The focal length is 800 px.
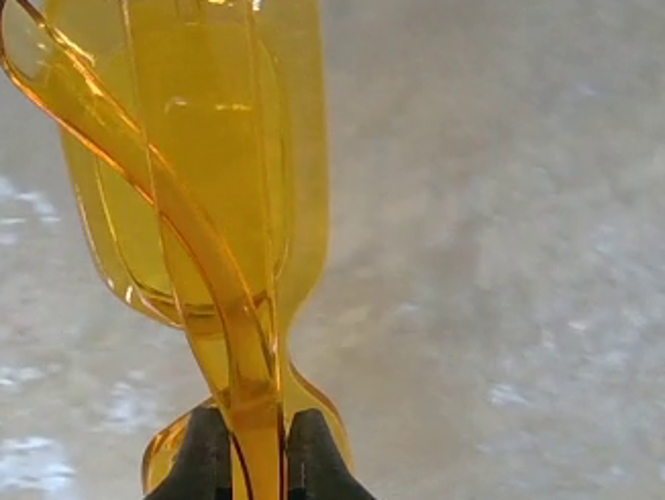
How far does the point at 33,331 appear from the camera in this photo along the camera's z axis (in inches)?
8.47

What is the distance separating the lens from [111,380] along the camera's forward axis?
219 millimetres

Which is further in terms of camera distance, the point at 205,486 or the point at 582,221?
the point at 582,221

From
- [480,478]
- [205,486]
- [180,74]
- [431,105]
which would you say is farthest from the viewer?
[480,478]

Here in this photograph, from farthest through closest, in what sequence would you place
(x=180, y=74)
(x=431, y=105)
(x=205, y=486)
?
(x=431, y=105) → (x=180, y=74) → (x=205, y=486)

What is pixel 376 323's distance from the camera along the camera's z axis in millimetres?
218

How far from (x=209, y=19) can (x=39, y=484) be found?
15.4 centimetres

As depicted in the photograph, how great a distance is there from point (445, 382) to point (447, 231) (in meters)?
0.04

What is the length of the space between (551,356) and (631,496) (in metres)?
0.05

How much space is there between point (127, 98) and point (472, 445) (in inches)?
5.57

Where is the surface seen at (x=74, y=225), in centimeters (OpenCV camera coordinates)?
(-6.8, -0.6, 21.0)

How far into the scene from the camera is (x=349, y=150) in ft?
0.68

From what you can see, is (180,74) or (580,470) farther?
(580,470)

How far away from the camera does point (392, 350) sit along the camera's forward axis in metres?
0.22

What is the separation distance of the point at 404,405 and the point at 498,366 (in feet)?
0.09

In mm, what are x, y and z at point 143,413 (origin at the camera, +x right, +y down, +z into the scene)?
(-53, 46, 221)

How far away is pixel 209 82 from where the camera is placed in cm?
13.7

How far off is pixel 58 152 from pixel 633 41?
0.476 ft

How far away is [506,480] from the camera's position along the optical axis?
22.8 cm

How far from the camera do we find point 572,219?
0.21 meters

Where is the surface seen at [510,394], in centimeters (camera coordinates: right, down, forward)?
(4.9, 4.0, 22.3)

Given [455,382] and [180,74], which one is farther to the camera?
[455,382]

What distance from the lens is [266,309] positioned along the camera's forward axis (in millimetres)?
143
